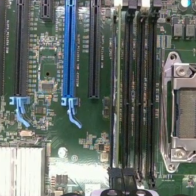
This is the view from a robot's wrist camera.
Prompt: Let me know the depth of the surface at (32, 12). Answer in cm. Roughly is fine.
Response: 20 centimetres

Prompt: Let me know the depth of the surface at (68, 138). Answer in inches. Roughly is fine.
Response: 8 inches

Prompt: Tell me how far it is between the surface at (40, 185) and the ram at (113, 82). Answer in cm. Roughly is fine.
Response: 10 centimetres

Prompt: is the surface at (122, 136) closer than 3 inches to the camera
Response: no

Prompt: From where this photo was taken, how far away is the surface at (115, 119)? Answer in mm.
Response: 189 millimetres

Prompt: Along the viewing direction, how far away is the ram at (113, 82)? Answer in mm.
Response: 191 millimetres

